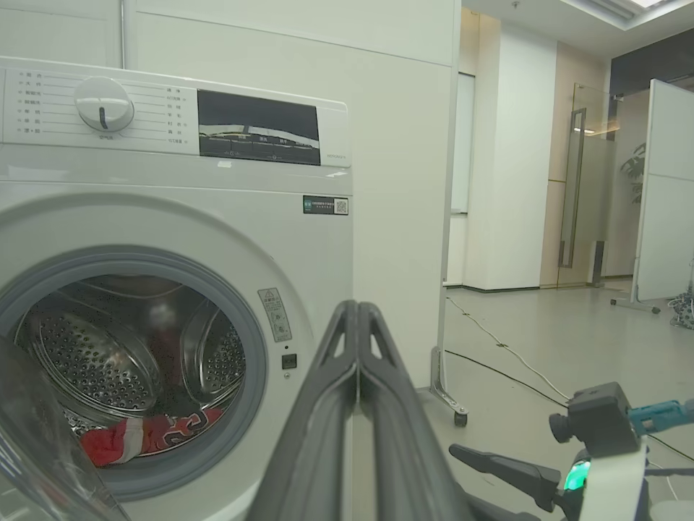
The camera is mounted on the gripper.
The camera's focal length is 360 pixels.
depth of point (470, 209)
359.1 cm
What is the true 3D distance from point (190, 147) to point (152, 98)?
5.7 cm
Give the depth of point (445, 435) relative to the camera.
114.5 cm
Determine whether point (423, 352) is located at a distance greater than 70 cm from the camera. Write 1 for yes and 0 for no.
1
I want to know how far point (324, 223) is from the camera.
44.8 cm
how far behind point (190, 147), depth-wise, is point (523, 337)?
177.8 cm
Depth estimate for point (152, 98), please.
34.6 cm
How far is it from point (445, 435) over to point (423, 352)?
27.3 cm
